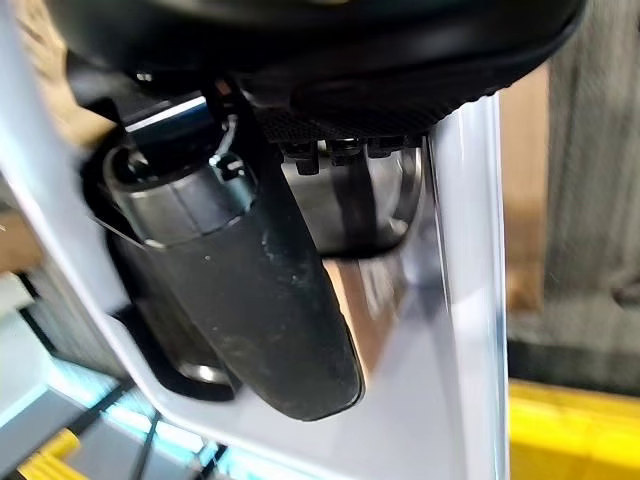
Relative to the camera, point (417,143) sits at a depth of 3.5 inches.
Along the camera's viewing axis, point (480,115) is 4.2 inches out.
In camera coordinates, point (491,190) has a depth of 4.8 inches.
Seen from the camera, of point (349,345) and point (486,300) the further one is point (486,300).
